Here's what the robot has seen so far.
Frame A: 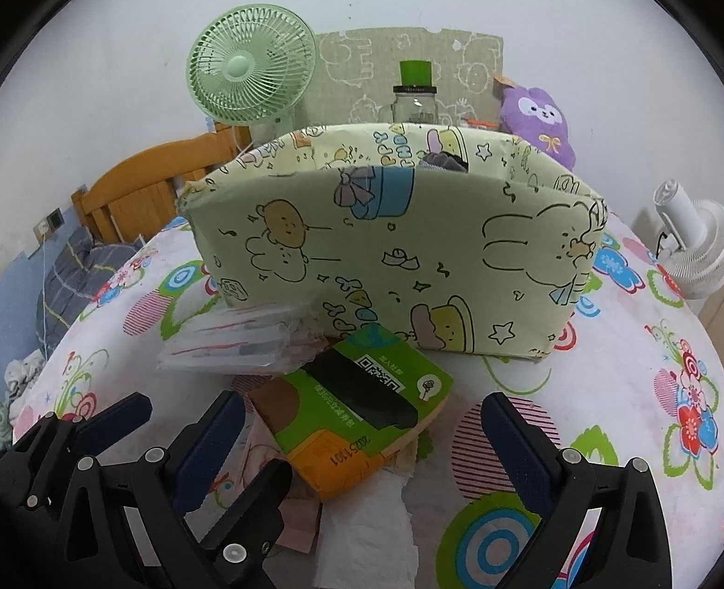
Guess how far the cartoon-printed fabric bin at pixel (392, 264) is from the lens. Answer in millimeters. 118mm.
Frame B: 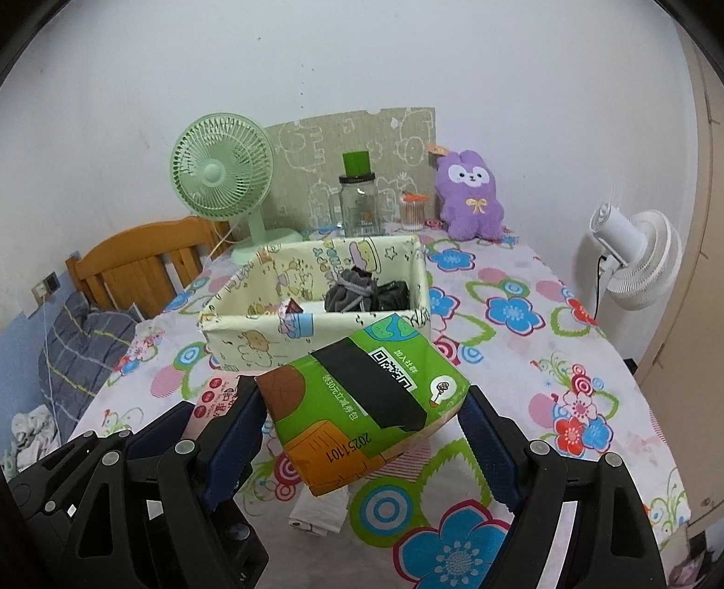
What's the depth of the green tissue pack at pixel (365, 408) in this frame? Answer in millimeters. 92mm.
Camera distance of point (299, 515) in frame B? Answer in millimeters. 142mm.
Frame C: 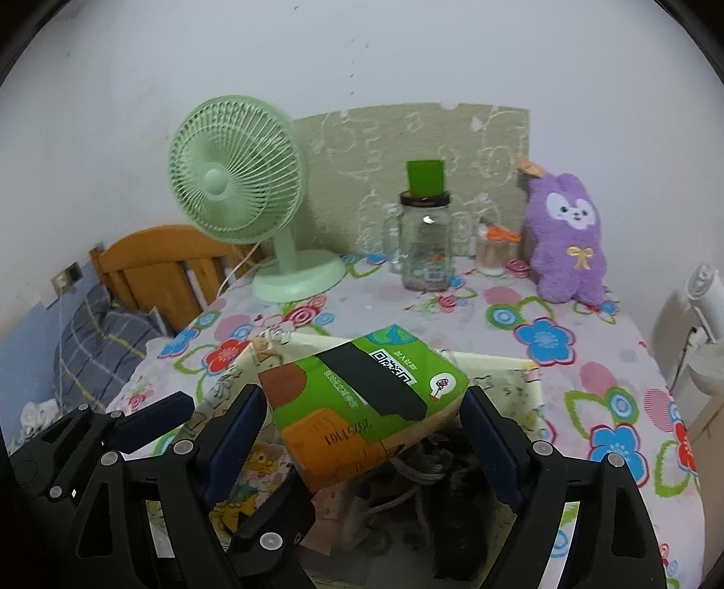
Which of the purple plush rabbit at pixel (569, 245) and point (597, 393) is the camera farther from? The purple plush rabbit at pixel (569, 245).
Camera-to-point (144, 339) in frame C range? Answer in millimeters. 701mm.
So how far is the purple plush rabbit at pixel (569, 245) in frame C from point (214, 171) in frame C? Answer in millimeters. 483mm.
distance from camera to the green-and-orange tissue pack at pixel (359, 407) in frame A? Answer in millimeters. 100mm.
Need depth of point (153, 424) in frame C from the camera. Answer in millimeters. 106mm.
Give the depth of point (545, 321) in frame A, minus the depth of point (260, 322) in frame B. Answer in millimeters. -89mm.
